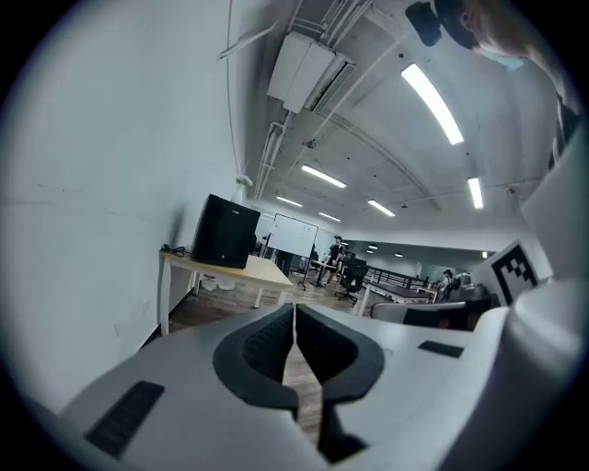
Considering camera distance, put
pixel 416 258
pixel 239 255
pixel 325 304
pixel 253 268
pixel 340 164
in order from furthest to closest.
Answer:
pixel 416 258
pixel 340 164
pixel 325 304
pixel 253 268
pixel 239 255

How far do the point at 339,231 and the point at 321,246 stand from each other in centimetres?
99.3

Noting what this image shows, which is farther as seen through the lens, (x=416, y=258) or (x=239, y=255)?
(x=416, y=258)

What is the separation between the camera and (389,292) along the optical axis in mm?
2250

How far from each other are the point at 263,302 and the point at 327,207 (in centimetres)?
456.6

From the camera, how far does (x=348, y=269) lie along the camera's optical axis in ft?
11.23

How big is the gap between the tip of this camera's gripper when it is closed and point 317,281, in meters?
4.54

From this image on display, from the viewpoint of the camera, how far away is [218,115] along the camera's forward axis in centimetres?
91.7

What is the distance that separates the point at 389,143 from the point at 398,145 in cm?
20.7

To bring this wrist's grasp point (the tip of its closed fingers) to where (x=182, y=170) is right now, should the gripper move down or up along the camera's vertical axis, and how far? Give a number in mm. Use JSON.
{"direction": "up", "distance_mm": 520}

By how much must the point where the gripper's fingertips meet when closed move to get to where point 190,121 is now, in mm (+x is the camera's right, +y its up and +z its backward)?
(-680, 792, -513)

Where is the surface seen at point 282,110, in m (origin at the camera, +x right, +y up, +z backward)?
(-0.195, 1.937, -1.727)

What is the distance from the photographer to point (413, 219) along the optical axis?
4.67 metres

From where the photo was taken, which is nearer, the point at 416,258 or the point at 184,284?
the point at 184,284

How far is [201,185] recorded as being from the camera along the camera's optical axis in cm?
118.8

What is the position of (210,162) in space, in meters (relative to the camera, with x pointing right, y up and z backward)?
(-0.865, 0.752, -1.204)

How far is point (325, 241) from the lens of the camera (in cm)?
574.3

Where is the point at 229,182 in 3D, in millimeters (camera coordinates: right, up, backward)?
(-1165, 950, -2276)

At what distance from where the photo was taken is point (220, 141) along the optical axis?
122.0cm

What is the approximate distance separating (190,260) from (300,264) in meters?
4.75

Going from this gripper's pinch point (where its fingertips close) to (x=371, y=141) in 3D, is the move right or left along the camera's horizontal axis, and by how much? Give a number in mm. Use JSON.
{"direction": "right", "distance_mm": 1527}

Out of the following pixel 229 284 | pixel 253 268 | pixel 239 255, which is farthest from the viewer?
pixel 229 284

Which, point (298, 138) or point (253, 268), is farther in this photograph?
point (298, 138)

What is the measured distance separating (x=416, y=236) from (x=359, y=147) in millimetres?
4222

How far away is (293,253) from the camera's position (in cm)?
373.1

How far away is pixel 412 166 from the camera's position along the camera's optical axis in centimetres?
250.4

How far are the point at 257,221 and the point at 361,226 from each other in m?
5.57
